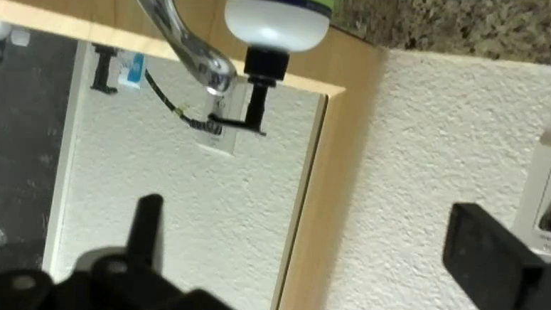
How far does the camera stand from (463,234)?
158 millimetres

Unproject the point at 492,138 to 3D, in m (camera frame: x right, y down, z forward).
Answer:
(0.236, -0.018, 0.608)

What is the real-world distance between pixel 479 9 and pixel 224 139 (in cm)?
38.8

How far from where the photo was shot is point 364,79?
0.629 metres

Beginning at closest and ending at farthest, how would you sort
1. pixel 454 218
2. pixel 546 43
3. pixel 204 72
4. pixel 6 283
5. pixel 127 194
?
1. pixel 6 283
2. pixel 454 218
3. pixel 204 72
4. pixel 546 43
5. pixel 127 194

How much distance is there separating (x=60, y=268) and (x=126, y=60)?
524 mm

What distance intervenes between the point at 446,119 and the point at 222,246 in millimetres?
374

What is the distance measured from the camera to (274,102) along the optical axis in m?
0.760

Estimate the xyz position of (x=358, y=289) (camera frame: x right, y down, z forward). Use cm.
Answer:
(10.6, 17.5, 69.7)

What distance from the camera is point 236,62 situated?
0.426 m

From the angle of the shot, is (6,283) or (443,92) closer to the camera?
(6,283)

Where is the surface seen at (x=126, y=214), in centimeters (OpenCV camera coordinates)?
(-26.9, 10.7, 91.8)

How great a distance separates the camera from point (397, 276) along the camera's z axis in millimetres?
669

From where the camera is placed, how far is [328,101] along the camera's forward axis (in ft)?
1.963

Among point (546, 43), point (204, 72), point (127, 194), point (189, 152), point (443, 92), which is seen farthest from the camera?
point (127, 194)

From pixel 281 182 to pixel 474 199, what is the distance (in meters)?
0.253

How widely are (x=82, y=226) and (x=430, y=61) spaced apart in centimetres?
70.2

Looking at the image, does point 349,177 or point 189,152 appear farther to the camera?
point 189,152

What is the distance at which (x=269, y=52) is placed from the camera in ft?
1.081

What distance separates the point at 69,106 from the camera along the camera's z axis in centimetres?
102.9

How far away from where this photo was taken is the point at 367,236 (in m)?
0.689

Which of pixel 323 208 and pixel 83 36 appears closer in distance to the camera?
pixel 83 36

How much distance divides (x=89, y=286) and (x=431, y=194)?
22.89 inches
